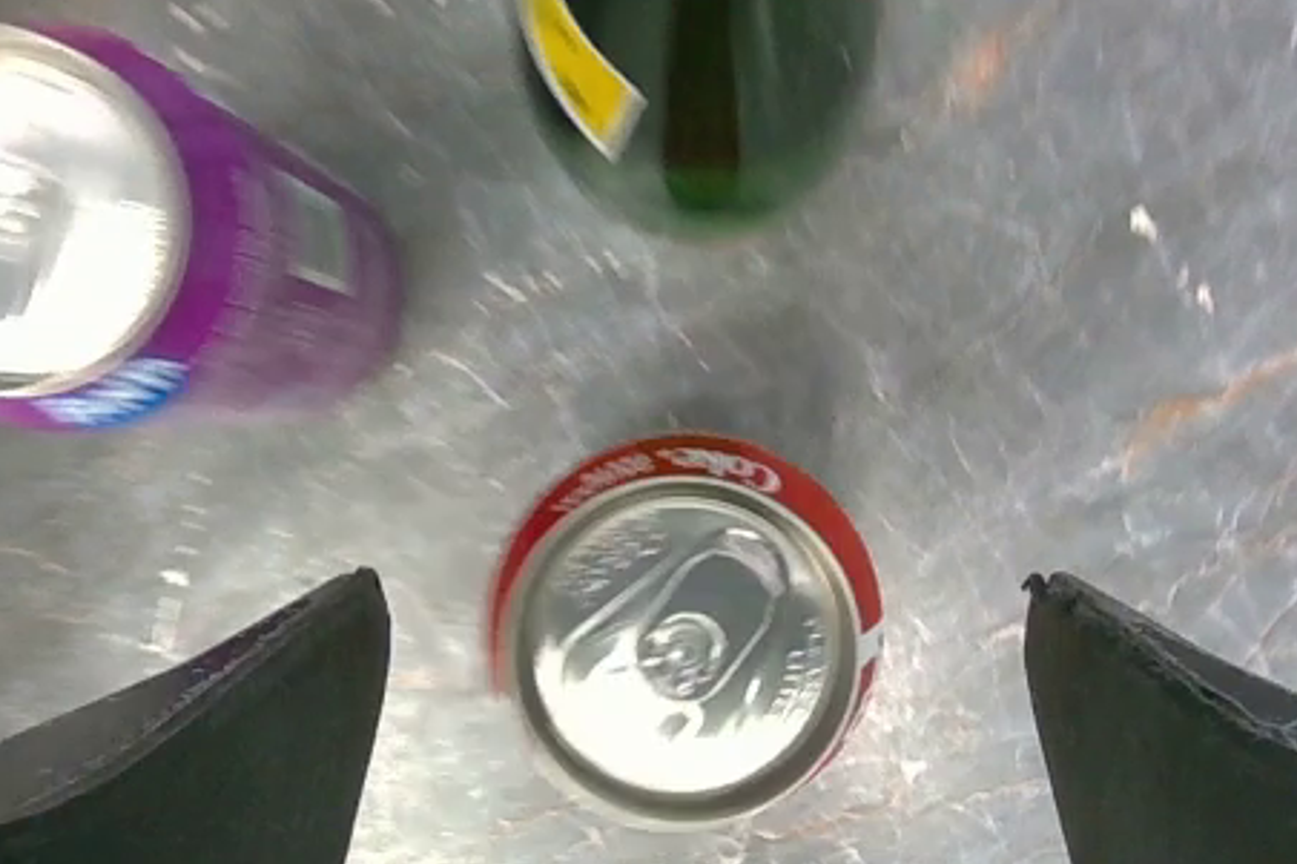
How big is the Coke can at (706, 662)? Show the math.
Real size: about 5.9 cm
Edges: (593, 457), (781, 796)
Size in the image = sqrt((781 - 593)^2 + (796 - 457)^2) = 388 px
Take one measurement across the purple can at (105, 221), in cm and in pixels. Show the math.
Real size: about 6.0 cm
Edges: (93, 429), (116, 39)
Size in the image = sqrt((116 - 93)^2 + (429 - 39)^2) = 391 px
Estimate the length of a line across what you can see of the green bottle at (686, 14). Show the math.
Real size: about 5.6 cm
Edges: (520, 14), (879, 14)
Size in the image = 879 - 520 = 359 px
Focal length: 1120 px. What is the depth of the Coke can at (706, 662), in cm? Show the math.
Depth = focal length * real size / size in the image = 1120 * 5.9 / 388 = 17.0 cm
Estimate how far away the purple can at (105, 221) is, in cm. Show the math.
Depth = focal length * real size / size in the image = 1120 * 6.0 / 391 = 17.2 cm
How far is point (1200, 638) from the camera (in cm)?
28.5
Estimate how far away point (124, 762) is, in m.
0.09
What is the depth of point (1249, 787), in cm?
9.0
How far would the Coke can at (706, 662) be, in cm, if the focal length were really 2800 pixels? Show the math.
Depth = focal length * real size / size in the image = 2800 * 5.9 / 388 = 42.6 cm
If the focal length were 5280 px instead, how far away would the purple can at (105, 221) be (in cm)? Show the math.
Depth = focal length * real size / size in the image = 5280 * 6.0 / 391 = 81.0 cm
